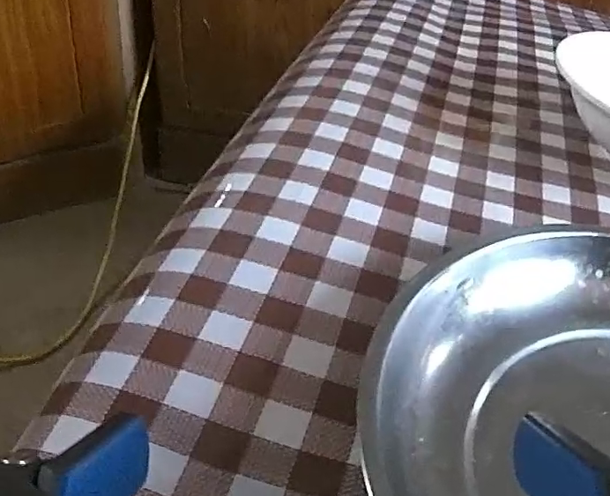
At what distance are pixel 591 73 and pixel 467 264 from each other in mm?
204

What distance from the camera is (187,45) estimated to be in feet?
3.165

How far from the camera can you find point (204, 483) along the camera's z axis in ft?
0.606

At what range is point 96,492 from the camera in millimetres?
108

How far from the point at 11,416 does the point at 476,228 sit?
0.662 m

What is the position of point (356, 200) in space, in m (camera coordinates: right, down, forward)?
(0.024, -0.022, 0.302)

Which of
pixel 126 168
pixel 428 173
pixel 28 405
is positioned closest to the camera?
pixel 428 173

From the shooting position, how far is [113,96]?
3.280ft

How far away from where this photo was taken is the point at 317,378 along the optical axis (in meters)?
0.220

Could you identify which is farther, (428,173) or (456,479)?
(428,173)

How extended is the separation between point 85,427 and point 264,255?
0.103 m

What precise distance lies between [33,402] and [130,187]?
442 millimetres

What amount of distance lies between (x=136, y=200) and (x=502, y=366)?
934 mm

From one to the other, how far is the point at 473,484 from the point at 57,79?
3.039 ft

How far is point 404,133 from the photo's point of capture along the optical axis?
14.12 inches

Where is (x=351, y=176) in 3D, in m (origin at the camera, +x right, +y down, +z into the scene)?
(0.022, -0.035, 0.317)

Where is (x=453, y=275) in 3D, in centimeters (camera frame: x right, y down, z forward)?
(5.3, 1.0, 23.2)

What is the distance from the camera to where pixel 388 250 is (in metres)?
0.277

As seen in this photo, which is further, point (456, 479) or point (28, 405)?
point (28, 405)

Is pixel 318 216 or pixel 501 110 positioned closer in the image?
pixel 318 216

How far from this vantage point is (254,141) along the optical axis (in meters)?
0.337

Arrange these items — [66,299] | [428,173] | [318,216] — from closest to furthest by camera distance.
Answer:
[318,216]
[428,173]
[66,299]

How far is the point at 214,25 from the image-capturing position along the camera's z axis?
0.929 metres
